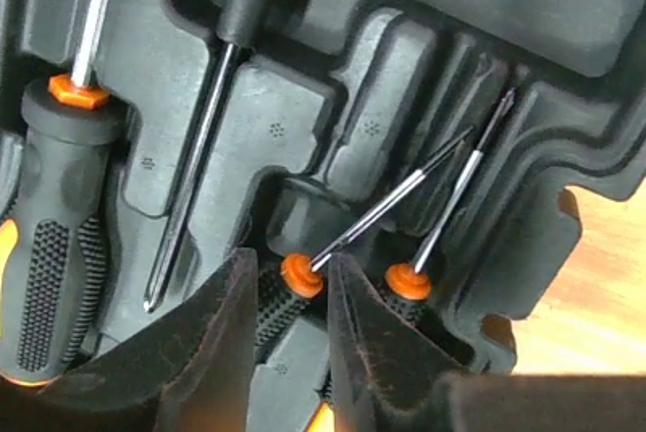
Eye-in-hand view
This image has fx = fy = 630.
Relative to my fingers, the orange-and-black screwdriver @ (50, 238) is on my left.
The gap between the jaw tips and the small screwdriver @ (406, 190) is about 1.3 in.
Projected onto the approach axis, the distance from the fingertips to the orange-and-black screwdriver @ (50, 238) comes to 0.6 in.
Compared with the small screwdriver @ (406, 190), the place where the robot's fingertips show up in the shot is lower.
